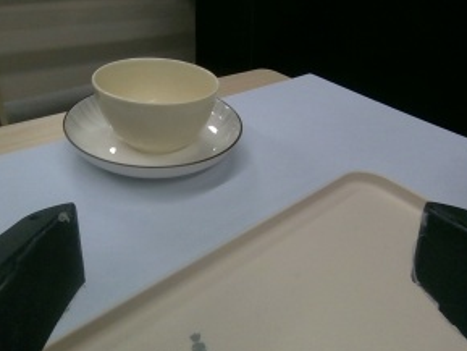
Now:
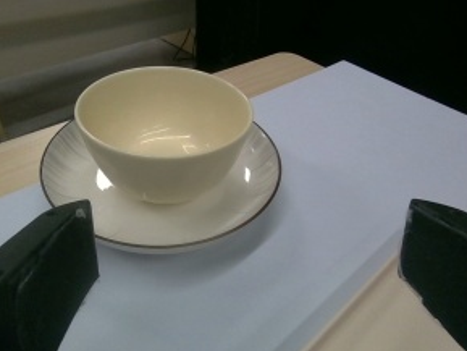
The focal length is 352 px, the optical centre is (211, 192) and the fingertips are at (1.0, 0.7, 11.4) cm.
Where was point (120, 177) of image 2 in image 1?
[123, 125]
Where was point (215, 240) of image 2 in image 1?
[190, 165]
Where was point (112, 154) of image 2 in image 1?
[118, 102]
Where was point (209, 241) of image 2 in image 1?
[183, 165]
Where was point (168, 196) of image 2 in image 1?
[156, 141]
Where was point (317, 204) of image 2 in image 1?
[272, 161]
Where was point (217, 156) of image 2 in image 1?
[190, 109]
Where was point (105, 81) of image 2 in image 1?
[115, 63]
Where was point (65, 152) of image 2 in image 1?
[81, 118]
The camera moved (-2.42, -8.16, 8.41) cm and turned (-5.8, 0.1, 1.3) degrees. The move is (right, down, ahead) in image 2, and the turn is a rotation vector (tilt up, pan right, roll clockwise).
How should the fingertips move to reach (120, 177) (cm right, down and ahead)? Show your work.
Same point in image 1: (123, 125)
Lens distortion: small
Corrected for the turn = (123, 125) rotated by (5.8, -0.1, -1.3) degrees = (118, 89)
Parallax in y = 89 - 177 = -88 px
Pixels from centre = 89 - 192 = -103 px
Depth = (focal length · move down - pixels from centre · move ahead) / parallax = (352 · (-8.16) - (-103) · 8.41) / (-88) = (-2872.32 - (-866.23)) / (-88) = -2006.09 / (-88) = 22.8 cm
Right of the camera = (x - centre x) · depth / focal length = (120 - 211) · 22.8 / 352 = -5.9 cm
Down from the camera = (y - centre y) · depth / focal length = (177 - 192) · 22.8 / 352 = -1.0 cm
Offset = (right, down, depth) - fingertips = (-5.9, -1.0, 22.8) - (1.0, 0.7, 11.4) = (-6.9, -1.7, 11.4) cm
Is that point where the fingertips would close? no
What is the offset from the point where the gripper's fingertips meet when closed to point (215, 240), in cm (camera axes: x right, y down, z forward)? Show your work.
Same point in image 1: (190, 165)
Lens distortion: small
Corrected for the turn = (190, 165) rotated by (5.8, -0.1, -1.3) degrees = (188, 129)
Parallax in y = 129 - 240 = -111 px
Pixels from centre = 129 - 192 = -63 px
Depth = (focal length · move down - pixels from centre · move ahead) / parallax = (352 · (-8.16) - (-63) · 8.41) / (-111) = (-2872.32 - (-529.83)) / (-111) = -2342.49 / (-111) = 21.1 cm
Right of the camera = (x - centre x) · depth / focal length = (215 - 211) · 21.1 / 352 = 0.2 cm
Down from the camera = (y - centre y) · depth / focal length = (240 - 192) · 21.1 / 352 = 2.9 cm
Offset = (right, down, depth) - fingertips = (0.2, 2.9, 21.1) - (1.0, 0.7, 11.4) = (-0.8, 2.2, 9.7) cm
Is that point where the fingertips would close? no
